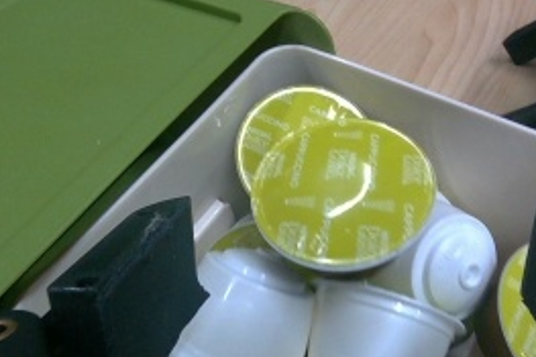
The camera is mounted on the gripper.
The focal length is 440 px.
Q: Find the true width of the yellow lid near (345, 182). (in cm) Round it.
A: 5 cm.
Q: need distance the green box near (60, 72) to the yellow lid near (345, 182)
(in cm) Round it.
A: 10 cm.
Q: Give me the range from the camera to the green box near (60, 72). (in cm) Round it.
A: 15 cm.
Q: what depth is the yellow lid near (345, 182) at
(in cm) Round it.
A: 13 cm.
